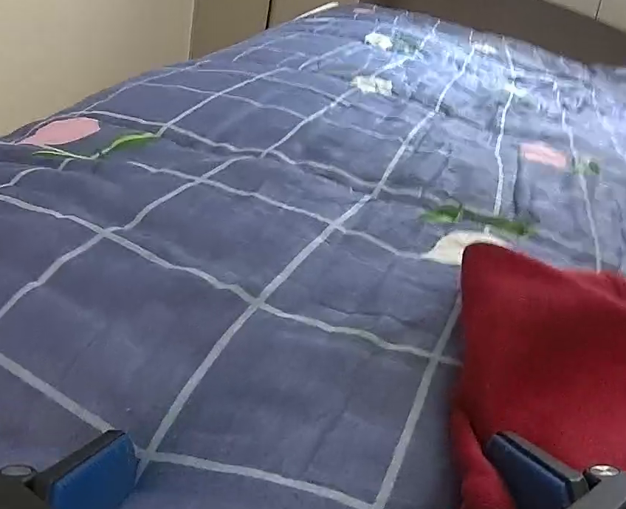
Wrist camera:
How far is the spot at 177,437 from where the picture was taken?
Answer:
14.1cm
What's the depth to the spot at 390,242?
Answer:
24.6cm
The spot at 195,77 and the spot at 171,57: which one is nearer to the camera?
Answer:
the spot at 195,77
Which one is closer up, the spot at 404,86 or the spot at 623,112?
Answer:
the spot at 404,86
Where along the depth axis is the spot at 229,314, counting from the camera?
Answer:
18.5cm
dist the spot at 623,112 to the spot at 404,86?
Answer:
44.3cm
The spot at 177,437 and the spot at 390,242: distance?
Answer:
14.0cm
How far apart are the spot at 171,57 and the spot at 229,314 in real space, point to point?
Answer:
170.9cm
